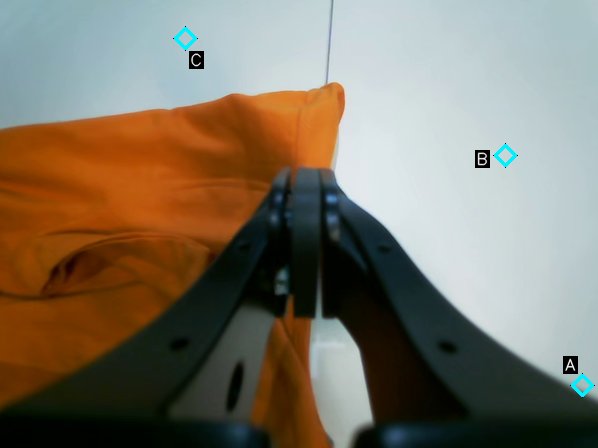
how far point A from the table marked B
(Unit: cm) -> Straight line: 12.7 cm.
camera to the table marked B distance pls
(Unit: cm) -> That's 18.7 cm.
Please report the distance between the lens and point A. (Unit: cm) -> The depth is 16.9 cm.
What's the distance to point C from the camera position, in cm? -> I'd estimate 22.8 cm.
